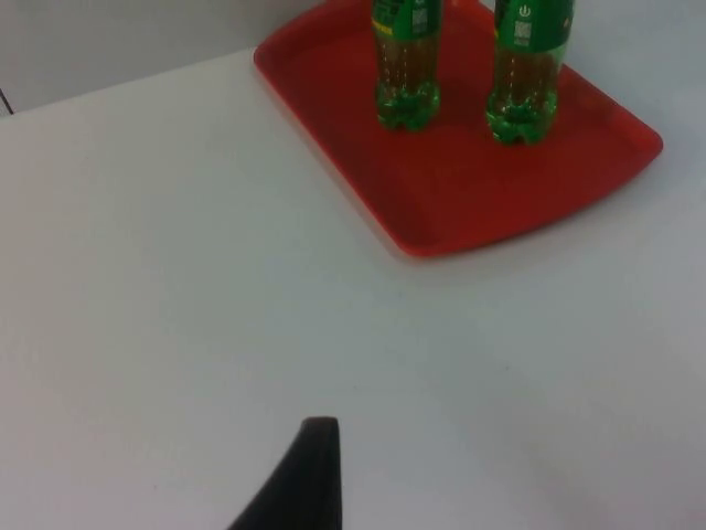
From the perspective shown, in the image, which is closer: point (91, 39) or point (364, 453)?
point (364, 453)

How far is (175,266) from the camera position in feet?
1.782

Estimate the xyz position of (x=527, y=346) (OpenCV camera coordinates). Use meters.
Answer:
(0.119, 0.048, 0.475)

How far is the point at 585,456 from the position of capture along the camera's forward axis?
421 mm

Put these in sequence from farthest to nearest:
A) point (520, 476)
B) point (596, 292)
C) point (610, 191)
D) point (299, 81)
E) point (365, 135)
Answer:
point (299, 81) → point (365, 135) → point (610, 191) → point (596, 292) → point (520, 476)

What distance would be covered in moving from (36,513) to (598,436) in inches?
13.79

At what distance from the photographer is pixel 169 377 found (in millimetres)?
476

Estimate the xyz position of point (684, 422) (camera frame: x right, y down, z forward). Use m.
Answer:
(0.207, 0.092, 0.432)

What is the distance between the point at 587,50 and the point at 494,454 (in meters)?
0.467

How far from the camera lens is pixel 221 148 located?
63.6 centimetres

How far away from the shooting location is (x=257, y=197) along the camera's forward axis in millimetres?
590

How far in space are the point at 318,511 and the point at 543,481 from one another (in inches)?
13.57

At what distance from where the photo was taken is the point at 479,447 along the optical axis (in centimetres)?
42.8

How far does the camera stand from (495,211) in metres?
0.558

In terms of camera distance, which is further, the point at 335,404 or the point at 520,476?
the point at 335,404

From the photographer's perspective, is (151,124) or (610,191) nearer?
(610,191)

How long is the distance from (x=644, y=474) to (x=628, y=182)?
262mm

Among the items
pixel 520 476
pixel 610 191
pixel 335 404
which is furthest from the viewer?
pixel 610 191

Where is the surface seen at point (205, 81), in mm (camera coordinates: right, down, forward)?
(-158, -204, 709)

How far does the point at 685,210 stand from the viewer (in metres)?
0.549

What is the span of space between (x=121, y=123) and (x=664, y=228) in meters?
0.505

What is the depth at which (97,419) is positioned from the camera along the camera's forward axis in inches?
18.02

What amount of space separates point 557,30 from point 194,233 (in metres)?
0.329
